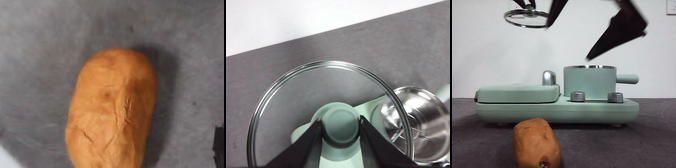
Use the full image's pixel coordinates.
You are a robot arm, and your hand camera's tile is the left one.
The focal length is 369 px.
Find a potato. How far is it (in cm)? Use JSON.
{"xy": [112, 116], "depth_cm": 23.2}
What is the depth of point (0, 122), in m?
0.321
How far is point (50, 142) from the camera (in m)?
0.299
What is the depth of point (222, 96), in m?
0.252
